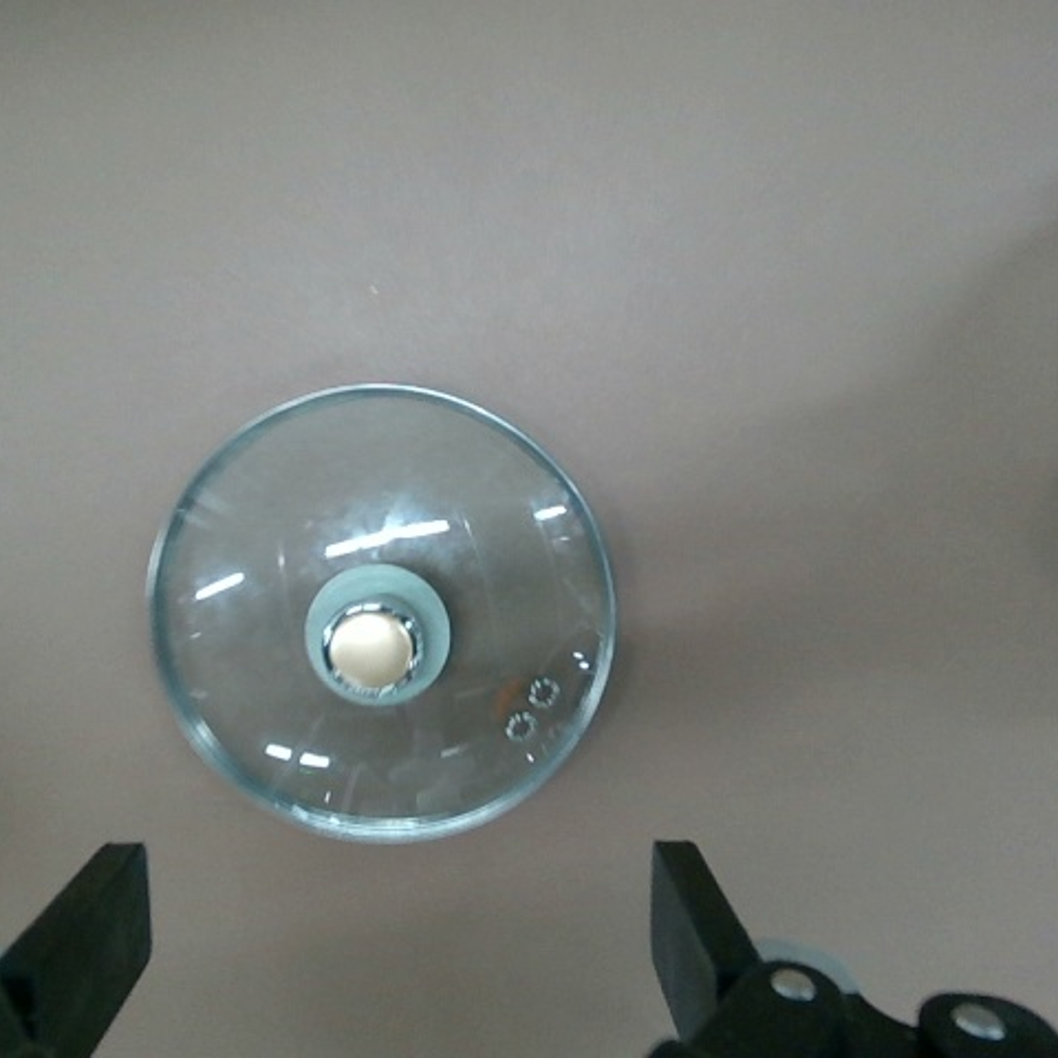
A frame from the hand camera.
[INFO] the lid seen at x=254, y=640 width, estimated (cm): 24.2
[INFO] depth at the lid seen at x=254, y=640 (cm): 44.9
